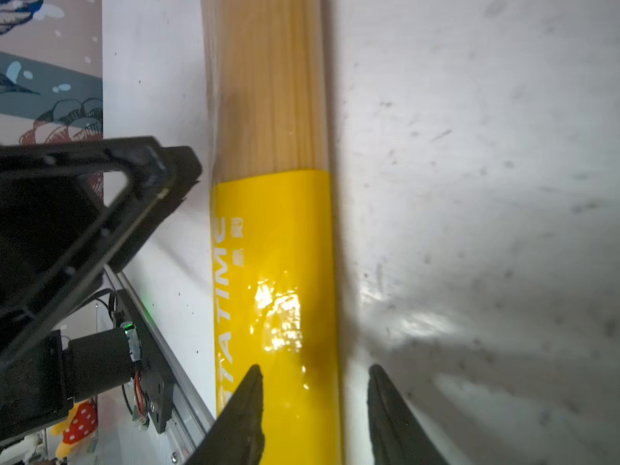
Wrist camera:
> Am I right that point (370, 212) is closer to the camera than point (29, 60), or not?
Yes
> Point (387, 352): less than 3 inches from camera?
No
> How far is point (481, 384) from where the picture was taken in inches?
3.2 inches
